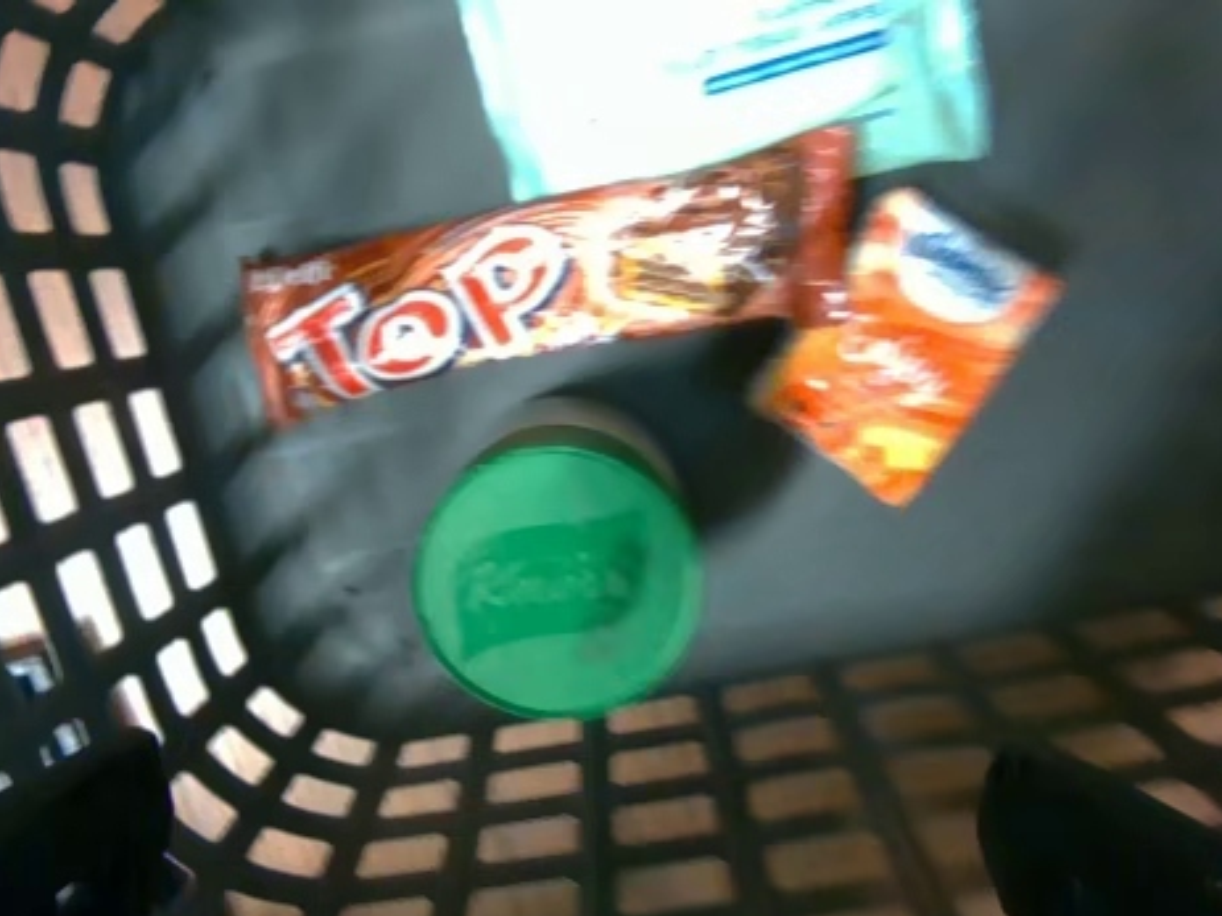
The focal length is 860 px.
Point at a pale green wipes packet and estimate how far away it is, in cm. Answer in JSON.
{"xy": [634, 88], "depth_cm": 22.7}
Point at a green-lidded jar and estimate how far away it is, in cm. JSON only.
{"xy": [558, 563], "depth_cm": 19.0}
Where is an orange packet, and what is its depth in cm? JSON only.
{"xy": [874, 386], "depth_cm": 23.4}
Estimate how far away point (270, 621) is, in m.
0.28
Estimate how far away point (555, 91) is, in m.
0.23
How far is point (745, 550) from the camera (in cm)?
27.3
